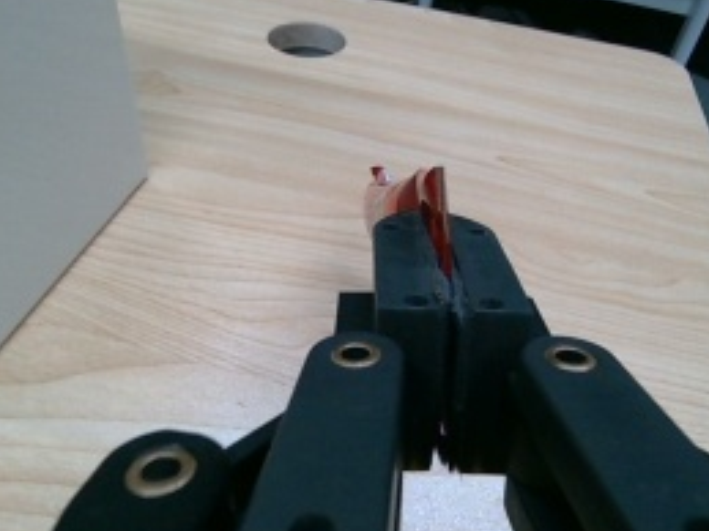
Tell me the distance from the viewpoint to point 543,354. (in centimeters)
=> It's about 7.3 centimeters away.
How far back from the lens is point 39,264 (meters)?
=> Estimated at 0.208 meters.
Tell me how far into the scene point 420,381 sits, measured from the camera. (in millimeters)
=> About 82 millimeters.
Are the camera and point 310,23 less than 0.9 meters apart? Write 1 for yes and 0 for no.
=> 1
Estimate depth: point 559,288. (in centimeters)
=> It's roughly 23.8 centimeters from the lens.
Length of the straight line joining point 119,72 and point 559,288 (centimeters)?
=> My estimate is 19.1 centimeters.
